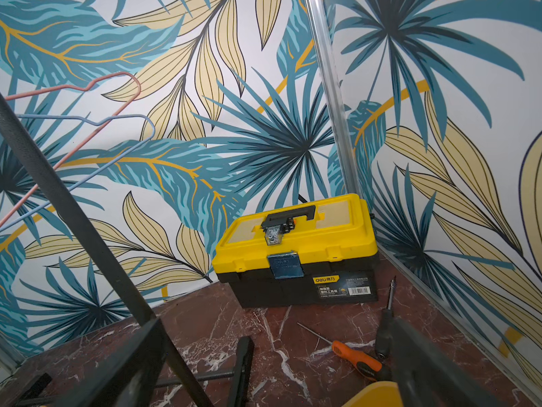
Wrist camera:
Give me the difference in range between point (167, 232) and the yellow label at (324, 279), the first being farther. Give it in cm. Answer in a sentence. Subtracting the depth of the yellow label at (324, 279) from that of point (167, 232) gives 23.0 cm.
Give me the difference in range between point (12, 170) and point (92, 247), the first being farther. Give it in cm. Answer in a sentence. Subtracting the depth of point (92, 247) from that of point (12, 170) gives 36.4 cm.
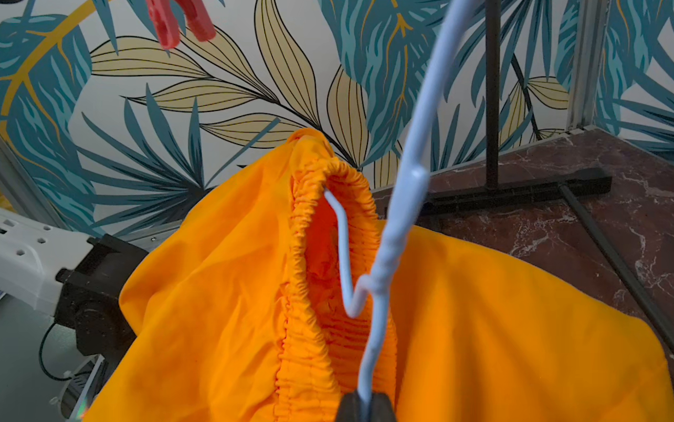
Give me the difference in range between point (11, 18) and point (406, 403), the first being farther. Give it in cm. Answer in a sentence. Subtracting the depth of point (406, 403) from that of point (11, 18) gives 38.8 cm.
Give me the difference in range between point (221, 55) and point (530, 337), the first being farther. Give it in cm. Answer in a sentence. Subtracting the depth of point (530, 337) from that of point (221, 55) gives 40.1 cm.
